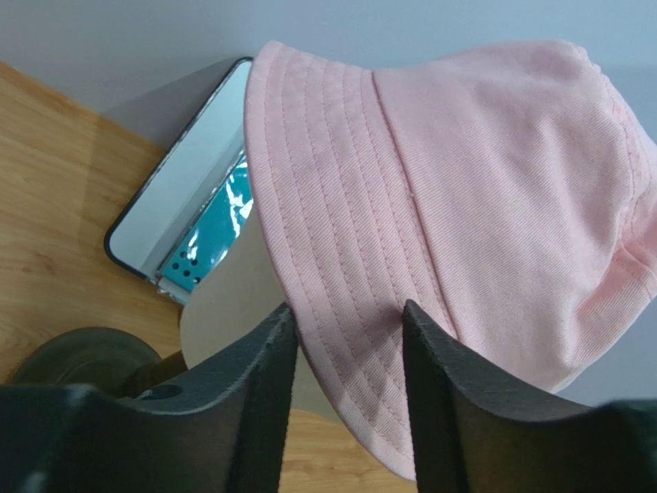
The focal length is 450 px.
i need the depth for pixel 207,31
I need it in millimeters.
533 mm
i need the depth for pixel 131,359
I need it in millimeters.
453 mm
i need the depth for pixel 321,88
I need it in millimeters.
153 mm
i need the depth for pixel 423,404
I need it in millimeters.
99 mm
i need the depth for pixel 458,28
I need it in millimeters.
578 mm
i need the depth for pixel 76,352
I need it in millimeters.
417 mm
